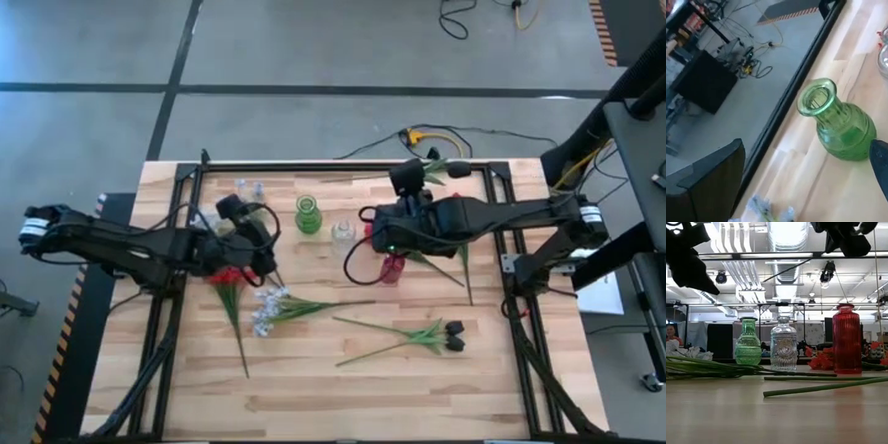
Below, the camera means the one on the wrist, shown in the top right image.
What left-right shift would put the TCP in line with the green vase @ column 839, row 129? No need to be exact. right: 0.05 m
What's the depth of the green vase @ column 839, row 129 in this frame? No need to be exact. roughly 0.24 m
